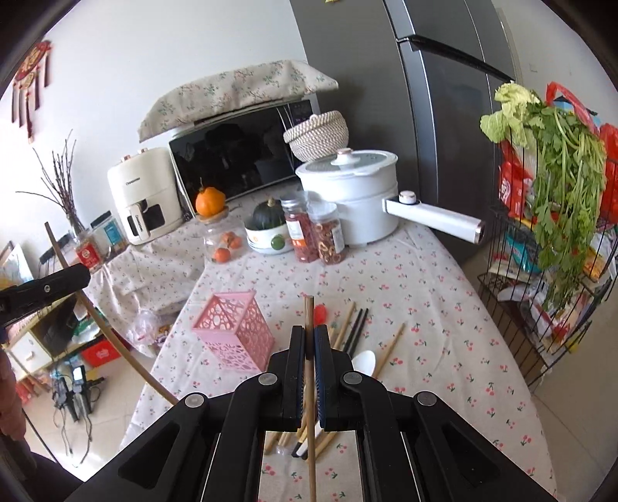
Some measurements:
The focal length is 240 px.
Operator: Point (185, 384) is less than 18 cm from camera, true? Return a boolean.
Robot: false
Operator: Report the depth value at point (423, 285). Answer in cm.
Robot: Roughly 39 cm from the viewpoint.
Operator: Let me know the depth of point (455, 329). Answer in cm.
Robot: Close to 30 cm.
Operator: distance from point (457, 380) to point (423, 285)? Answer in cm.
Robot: Approximately 19 cm.
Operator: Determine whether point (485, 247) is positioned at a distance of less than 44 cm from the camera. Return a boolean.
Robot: false
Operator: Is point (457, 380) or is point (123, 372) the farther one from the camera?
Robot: I'd go with point (123, 372).
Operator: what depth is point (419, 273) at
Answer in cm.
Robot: Point (419, 273) sits about 41 cm away.
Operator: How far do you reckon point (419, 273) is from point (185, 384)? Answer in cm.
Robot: About 46 cm apart.
